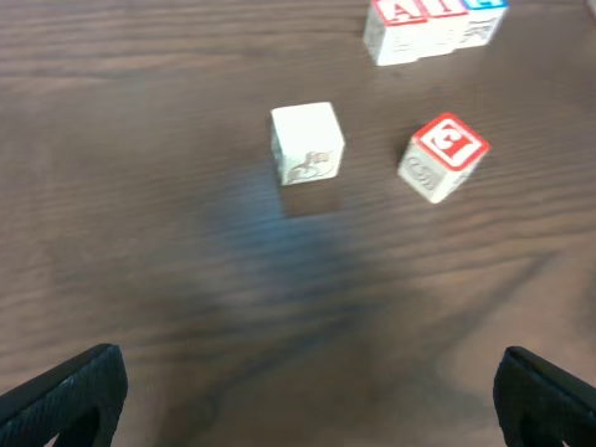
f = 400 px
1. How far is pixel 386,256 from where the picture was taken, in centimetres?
Around 20.4 cm.
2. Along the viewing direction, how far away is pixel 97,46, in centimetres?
Around 26.2 cm.
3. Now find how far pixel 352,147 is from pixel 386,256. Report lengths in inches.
Around 2.8 in.
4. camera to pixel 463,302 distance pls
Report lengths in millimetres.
Around 195 mm.
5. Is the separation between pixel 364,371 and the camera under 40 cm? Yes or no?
Yes.
